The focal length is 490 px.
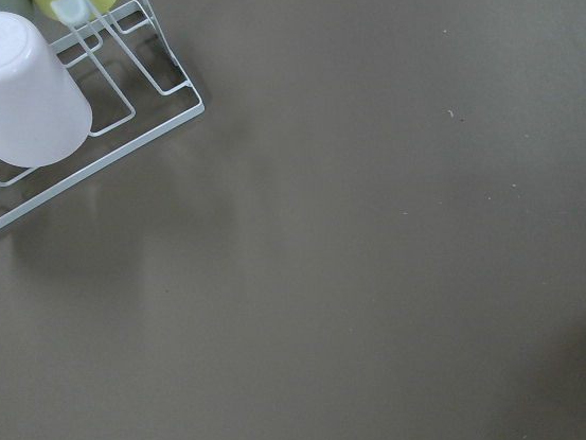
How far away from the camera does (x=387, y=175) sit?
434 millimetres

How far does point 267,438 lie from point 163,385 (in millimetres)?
91

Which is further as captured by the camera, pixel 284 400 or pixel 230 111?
pixel 230 111

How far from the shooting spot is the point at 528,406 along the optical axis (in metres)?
0.388

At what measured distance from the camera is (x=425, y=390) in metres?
0.391

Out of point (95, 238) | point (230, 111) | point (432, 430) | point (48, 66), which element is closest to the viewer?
point (48, 66)

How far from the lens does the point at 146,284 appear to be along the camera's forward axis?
16.23 inches

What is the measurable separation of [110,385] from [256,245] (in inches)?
6.32

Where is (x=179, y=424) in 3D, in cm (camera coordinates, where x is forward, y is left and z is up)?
(38.6, 8.8, -15.9)

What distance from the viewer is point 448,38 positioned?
466mm

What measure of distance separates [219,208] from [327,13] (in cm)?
21.8

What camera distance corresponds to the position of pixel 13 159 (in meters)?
0.339

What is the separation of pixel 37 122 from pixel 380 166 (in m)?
0.271

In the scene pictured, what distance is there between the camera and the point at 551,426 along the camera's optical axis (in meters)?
0.384

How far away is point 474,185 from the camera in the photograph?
43.1 cm

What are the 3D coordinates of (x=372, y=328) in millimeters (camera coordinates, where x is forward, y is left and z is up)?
(403, -65, -88)

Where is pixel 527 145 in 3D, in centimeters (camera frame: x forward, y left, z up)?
(44.0, -20.9, 6.6)

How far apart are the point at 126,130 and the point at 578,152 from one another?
40.5 cm

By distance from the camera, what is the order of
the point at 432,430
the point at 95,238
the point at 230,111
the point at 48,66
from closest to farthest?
1. the point at 48,66
2. the point at 432,430
3. the point at 95,238
4. the point at 230,111

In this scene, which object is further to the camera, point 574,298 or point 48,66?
point 574,298

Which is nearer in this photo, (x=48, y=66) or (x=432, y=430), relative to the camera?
(x=48, y=66)

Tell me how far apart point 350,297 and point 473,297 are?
10.1cm

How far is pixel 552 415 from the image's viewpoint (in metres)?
0.386
